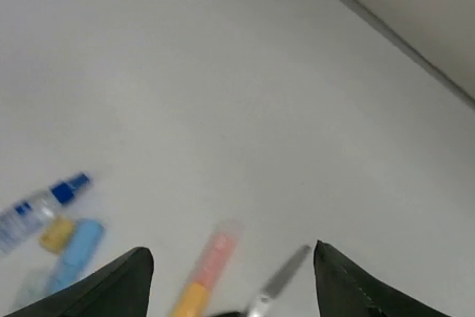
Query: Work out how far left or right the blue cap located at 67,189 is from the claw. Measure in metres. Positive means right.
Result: -0.175
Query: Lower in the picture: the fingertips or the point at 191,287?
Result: the point at 191,287
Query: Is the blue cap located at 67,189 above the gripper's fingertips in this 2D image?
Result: yes
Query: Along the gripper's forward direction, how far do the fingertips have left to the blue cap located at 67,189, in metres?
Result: 0.196
